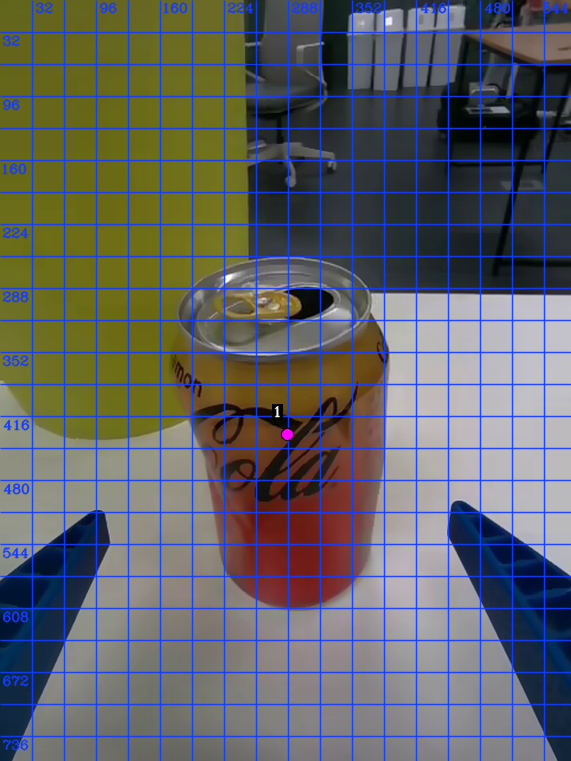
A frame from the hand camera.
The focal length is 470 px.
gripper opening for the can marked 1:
5.4 cm
